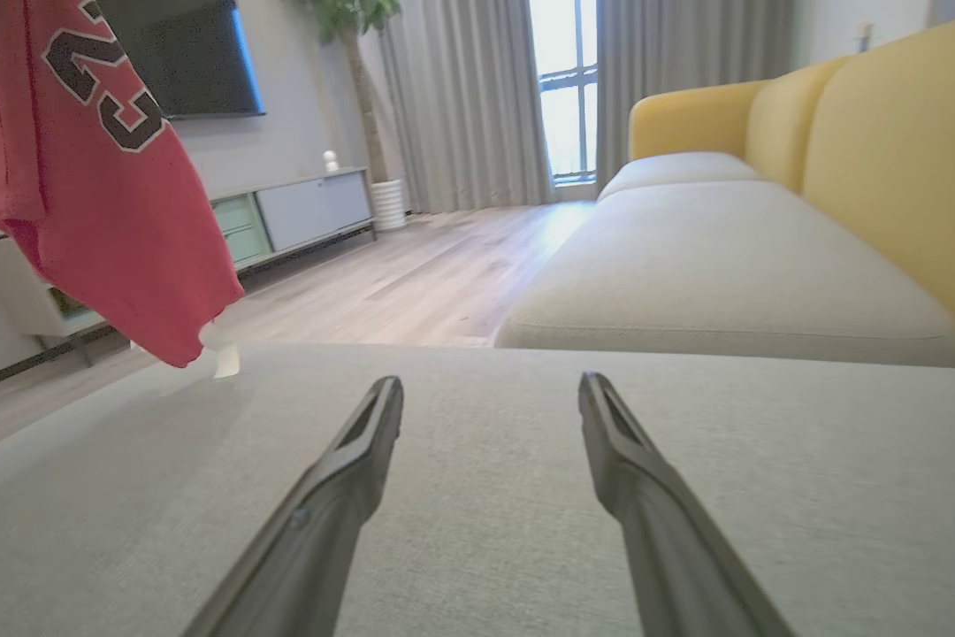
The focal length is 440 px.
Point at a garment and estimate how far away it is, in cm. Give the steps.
Location: (87, 178)
Endpoints: (13, 239), (178, 139)
Apparent size = √((178 - 13)² + (239 - 139)²) = 193 px
Physical size ≈ 14.8 cm
Depth = focal length · physical size / apparent size = 440 · 14.8 / 193 = 33.7 cm
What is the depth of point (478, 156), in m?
3.718
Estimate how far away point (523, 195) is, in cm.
371.7
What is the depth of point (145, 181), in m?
0.350
